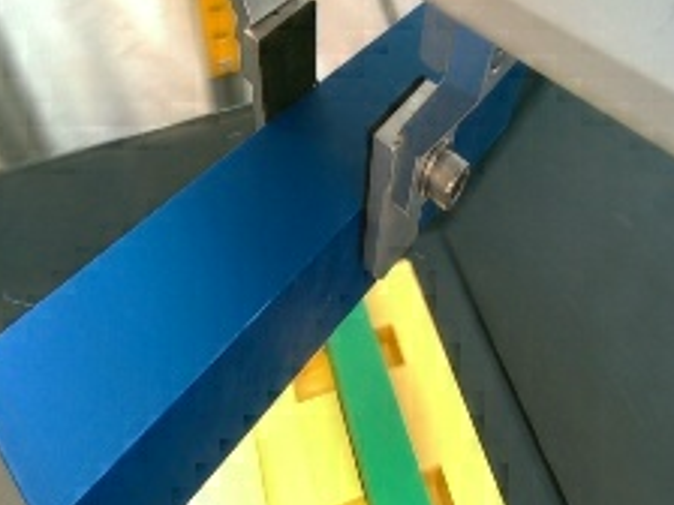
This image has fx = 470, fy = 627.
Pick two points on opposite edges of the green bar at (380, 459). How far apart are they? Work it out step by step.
Physical span ≈ 3.9 cm
Opposite edges: (359, 465), (411, 451)
Span in the image = √((411 - 359)² + (465 - 451)²) = 54 px
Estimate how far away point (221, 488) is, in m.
0.360
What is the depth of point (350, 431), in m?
0.362
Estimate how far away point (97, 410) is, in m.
0.105
